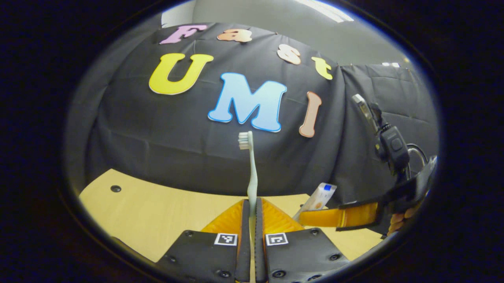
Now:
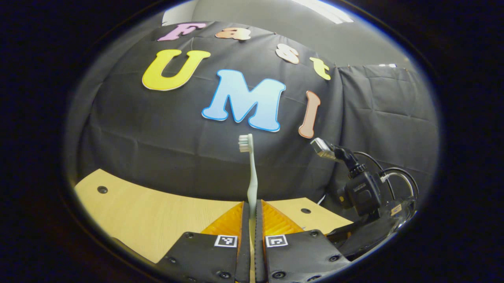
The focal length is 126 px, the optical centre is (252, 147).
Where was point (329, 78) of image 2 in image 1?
[331, 77]
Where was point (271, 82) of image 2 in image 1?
[273, 84]
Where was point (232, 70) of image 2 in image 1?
[235, 73]
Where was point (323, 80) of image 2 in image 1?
[325, 80]
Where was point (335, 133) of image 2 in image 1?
[336, 132]
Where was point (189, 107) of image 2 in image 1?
[196, 110]
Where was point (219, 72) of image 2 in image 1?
[223, 75]
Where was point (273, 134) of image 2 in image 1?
[274, 134]
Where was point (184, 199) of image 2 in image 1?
[193, 194]
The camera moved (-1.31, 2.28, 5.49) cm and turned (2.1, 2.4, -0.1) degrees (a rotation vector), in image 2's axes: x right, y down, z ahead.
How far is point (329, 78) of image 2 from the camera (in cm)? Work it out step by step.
Match in image 1: (331, 77)
Lens distortion: too large to triangulate
Depth by eye ≈ 90.7 cm
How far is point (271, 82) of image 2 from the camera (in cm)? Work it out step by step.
Match in image 1: (273, 84)
Lens distortion: too large to triangulate
Depth by eye ≈ 70.5 cm
